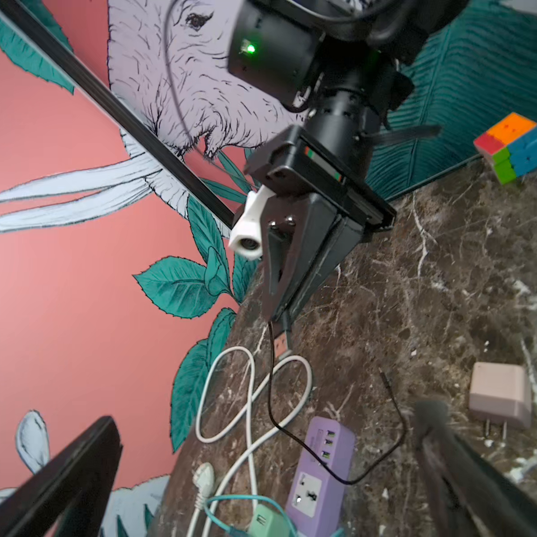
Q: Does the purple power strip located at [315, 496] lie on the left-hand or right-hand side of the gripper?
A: right
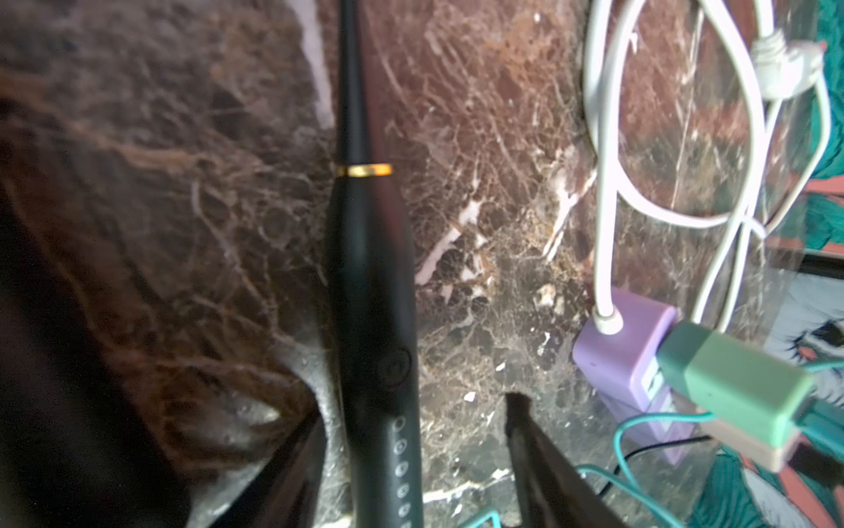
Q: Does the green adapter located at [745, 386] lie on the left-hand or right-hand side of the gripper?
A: right
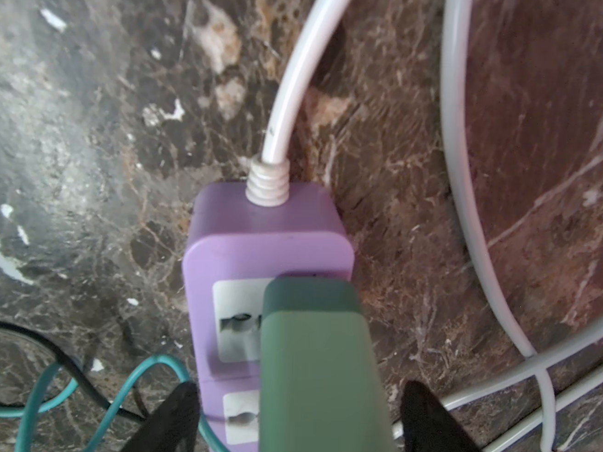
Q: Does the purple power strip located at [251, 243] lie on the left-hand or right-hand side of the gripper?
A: left
